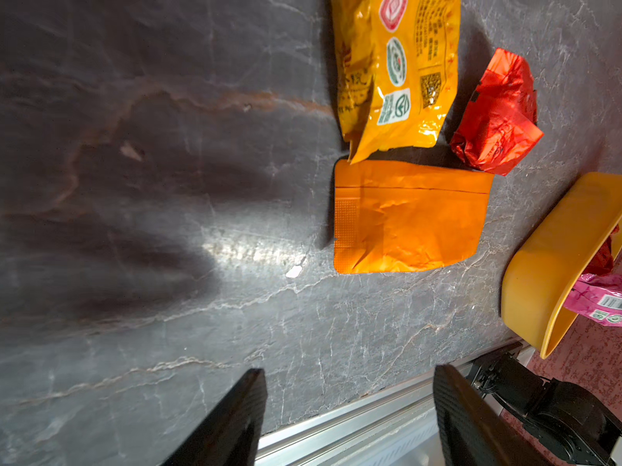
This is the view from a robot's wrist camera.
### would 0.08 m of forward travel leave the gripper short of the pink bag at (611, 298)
Yes

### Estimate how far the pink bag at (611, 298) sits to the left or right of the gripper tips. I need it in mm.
Right 273 mm

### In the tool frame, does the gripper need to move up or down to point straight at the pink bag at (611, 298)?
Down

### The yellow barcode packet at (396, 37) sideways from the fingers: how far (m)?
Right 0.017 m

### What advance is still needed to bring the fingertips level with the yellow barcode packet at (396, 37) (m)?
About 0.052 m

